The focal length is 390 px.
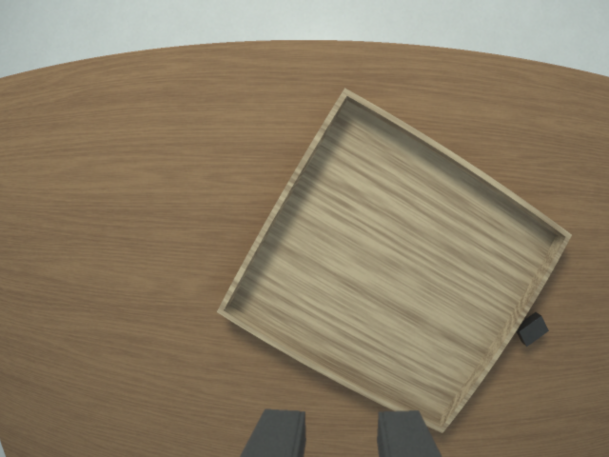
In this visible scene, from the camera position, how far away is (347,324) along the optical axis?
29.5cm

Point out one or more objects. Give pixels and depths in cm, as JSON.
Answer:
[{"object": "block", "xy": [532, 328], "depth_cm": 26.9}, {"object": "tray", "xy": [393, 265], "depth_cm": 28.7}]

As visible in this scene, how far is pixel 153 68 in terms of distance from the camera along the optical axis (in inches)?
11.90

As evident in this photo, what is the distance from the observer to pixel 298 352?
0.290 m

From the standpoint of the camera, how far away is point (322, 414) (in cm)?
30.7

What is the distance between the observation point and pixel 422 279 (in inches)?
11.24

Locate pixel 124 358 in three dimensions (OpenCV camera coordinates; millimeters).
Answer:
(-169, 118, 326)

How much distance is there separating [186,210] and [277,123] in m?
0.099

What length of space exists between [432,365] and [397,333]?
41 millimetres

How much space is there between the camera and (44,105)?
31.9 cm

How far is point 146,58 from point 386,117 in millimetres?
211

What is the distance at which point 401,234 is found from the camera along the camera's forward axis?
0.935 feet

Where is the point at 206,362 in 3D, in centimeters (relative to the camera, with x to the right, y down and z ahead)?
(-8.5, 11.3, 31.6)

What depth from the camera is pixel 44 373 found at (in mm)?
343

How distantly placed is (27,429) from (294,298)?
1.287 feet
